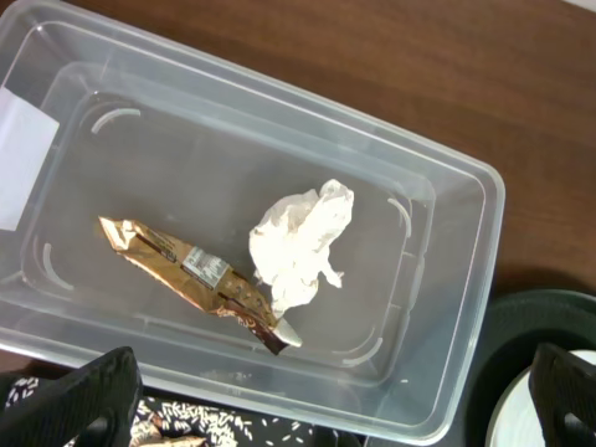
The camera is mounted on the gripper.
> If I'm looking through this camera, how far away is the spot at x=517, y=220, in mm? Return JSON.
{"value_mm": 374}
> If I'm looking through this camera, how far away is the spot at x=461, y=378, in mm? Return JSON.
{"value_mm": 246}
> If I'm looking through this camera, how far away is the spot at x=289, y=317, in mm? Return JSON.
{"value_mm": 339}
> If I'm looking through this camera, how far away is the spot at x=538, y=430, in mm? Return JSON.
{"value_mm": 353}
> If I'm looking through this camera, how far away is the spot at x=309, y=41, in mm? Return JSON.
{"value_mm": 367}
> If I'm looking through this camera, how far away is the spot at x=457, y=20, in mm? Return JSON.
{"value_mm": 387}
